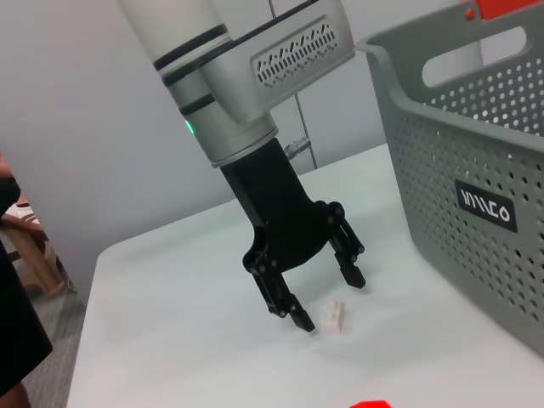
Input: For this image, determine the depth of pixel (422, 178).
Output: Approximately 0.390m.
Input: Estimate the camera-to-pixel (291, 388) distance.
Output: Approximately 0.376m.
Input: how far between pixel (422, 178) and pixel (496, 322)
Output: Approximately 0.116m.
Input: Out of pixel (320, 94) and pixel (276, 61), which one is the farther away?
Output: Pixel (320, 94).
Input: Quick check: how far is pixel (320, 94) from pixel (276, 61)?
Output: Approximately 0.436m.
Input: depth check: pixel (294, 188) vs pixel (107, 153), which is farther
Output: Pixel (107, 153).
